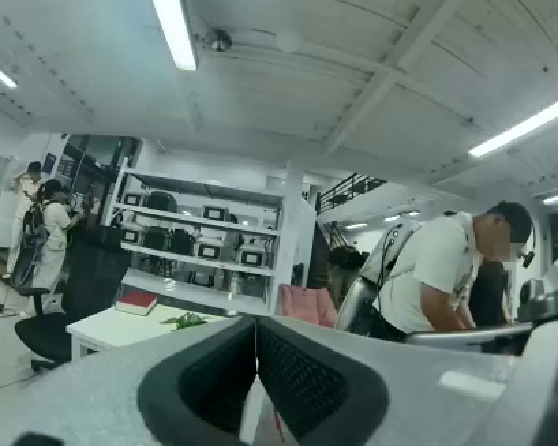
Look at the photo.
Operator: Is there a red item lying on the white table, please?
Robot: Yes, there is a red item on the white table.
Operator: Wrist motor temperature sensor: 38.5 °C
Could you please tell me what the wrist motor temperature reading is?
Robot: 38.5 °C
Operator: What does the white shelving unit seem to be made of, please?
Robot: It seems to be made of metal.
Operator: Which is nearer to us in this shot, the plant at (184, 319) or point (329, 34)? Answer in a sentence.
Robot: The plant at (184, 319) is closest.
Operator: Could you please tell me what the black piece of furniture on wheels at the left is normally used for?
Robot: Sitting on
Operator: How far from the camera would you say point (329, 131) is? Tell me briefly.
Robot: Roughly 271 cm.
